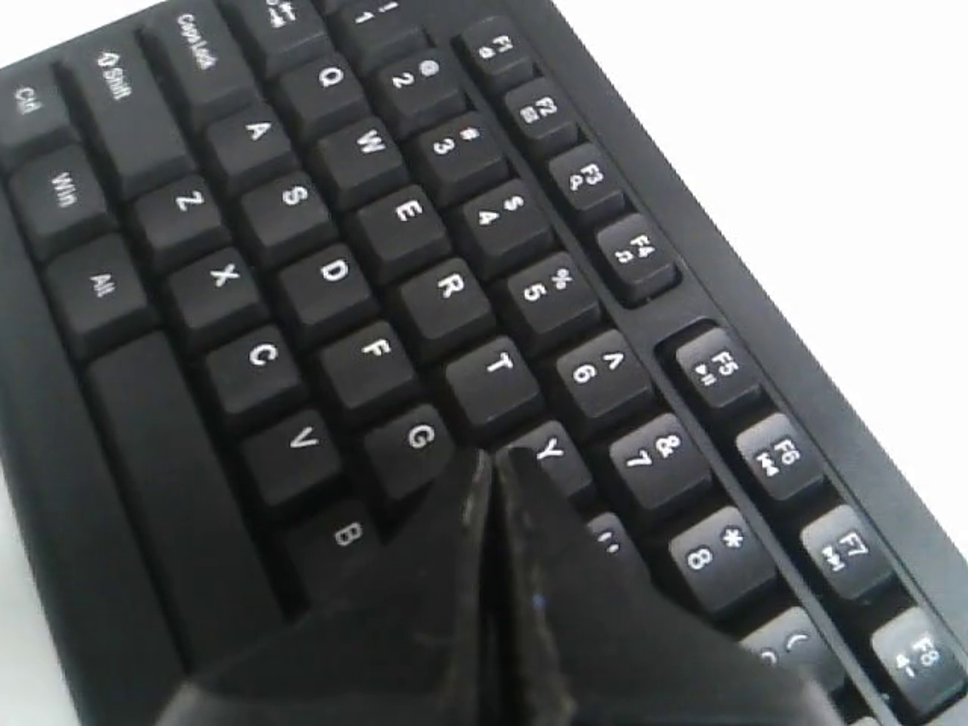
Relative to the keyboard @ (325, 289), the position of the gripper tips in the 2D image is lower.
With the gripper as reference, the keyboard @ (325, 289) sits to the left.
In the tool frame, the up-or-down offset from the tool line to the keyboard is 0.031 meters up.
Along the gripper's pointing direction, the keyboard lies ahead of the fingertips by 0.037 meters.
